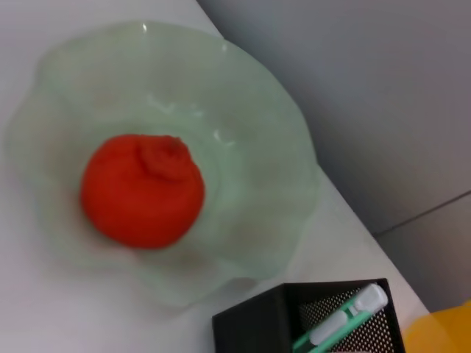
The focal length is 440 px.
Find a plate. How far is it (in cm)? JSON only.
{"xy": [250, 118], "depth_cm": 38.5}
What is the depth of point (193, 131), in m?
0.389
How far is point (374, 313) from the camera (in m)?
0.272
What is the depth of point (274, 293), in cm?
24.6
